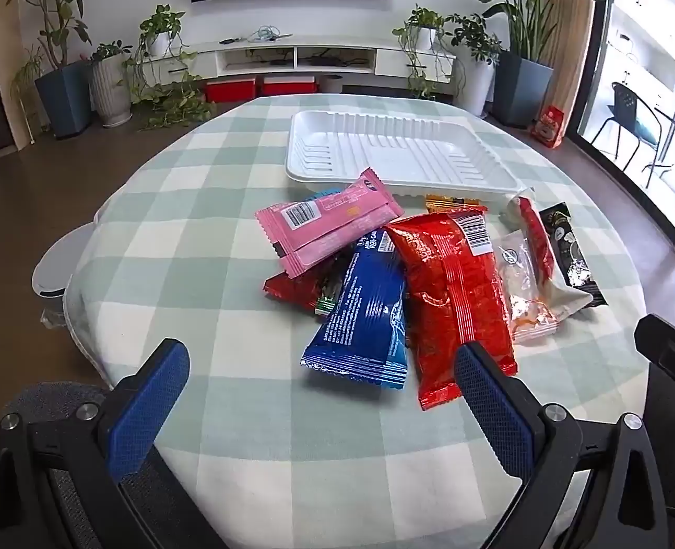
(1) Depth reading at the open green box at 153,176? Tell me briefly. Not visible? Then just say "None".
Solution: None
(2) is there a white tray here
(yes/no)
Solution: yes
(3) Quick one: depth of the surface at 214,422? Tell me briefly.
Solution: Its depth is about 17.3 centimeters.
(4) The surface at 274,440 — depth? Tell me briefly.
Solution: 17.1 centimeters, roughly.
